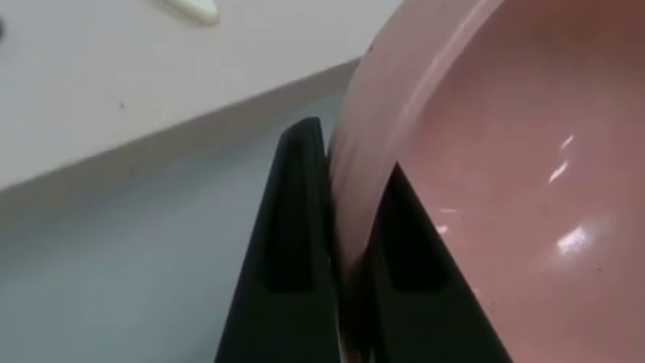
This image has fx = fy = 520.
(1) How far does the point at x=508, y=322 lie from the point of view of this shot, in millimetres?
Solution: 158mm.
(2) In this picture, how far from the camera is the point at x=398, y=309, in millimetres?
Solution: 75mm.
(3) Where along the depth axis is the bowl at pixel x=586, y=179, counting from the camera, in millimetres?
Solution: 159mm.
